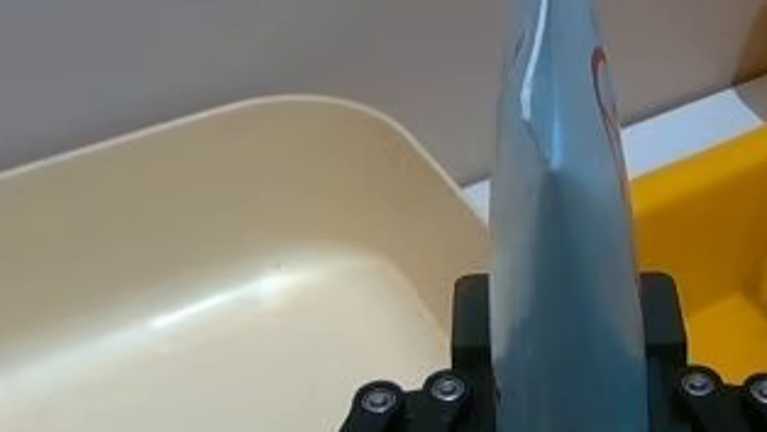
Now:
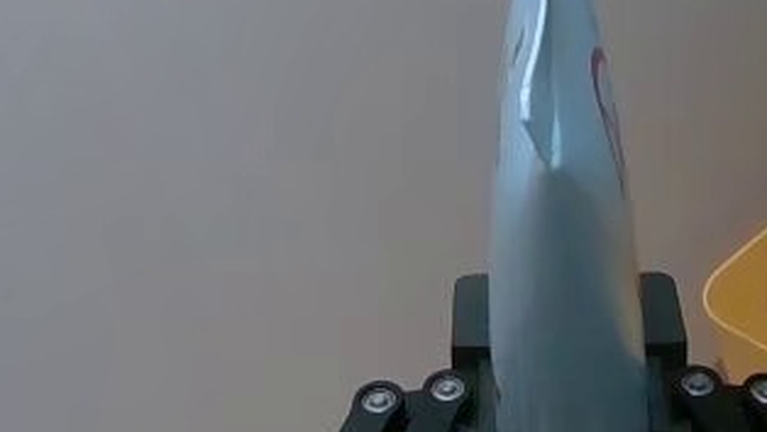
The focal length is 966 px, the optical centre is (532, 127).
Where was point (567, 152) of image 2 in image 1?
moved
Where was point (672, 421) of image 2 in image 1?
on the gripper
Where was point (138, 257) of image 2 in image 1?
out of view
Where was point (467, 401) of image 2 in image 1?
on the gripper
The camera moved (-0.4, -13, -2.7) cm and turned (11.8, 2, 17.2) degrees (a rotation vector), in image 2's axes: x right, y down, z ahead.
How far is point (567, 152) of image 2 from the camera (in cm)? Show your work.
In image 1: it moved, so can't triangulate
Depth by eye ~ 13.3 cm
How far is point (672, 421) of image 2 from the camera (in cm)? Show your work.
In image 1: it moves with the camera, so can't triangulate
Depth by eye ~ 15.6 cm
